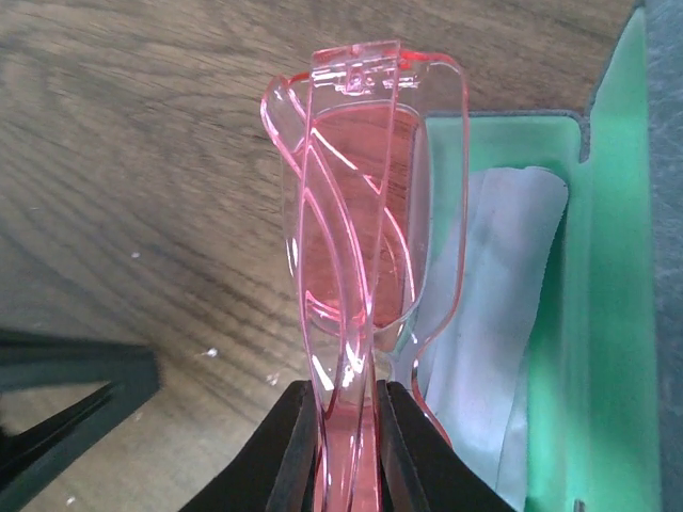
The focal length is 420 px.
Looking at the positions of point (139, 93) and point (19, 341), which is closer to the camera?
point (19, 341)

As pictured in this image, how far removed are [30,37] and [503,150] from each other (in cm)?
29.4

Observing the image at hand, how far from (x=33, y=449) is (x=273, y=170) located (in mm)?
145

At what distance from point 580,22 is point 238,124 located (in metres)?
0.16

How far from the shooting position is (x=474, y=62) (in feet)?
0.62

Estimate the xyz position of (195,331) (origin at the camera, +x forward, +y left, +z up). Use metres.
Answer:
(0.205, 0.071, -0.037)

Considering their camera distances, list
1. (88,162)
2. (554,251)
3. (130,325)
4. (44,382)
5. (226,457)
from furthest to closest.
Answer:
(88,162) → (130,325) → (226,457) → (554,251) → (44,382)

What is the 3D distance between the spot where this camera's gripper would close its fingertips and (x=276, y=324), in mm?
105

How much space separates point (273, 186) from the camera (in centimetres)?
20.5

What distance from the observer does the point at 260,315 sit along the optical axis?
0.20m

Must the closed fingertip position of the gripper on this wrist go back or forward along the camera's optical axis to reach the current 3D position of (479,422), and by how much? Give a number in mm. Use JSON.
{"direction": "forward", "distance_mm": 68}

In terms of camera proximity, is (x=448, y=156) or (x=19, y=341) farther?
(x=448, y=156)

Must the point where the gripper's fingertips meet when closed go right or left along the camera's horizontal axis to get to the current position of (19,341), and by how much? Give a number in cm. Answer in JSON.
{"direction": "left", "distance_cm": 10.8}

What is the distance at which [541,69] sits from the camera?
0.18 metres

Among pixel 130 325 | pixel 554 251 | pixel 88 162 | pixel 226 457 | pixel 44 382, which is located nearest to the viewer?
pixel 44 382

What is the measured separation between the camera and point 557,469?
153mm

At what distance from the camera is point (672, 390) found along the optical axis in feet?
0.27

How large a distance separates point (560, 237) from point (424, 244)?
51mm

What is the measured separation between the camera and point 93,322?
0.725ft

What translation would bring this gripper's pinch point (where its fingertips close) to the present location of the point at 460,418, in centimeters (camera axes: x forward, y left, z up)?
(7.1, -4.7, -3.1)

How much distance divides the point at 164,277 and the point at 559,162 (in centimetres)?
18.9

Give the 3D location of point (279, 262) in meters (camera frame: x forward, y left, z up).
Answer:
(0.199, 0.029, -0.003)

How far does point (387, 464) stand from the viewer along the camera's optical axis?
0.254 feet

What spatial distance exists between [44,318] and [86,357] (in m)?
0.12

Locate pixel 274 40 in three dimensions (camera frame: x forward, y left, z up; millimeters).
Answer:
(216, 34, 113)

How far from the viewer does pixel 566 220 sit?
155 mm

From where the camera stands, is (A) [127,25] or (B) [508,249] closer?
(B) [508,249]
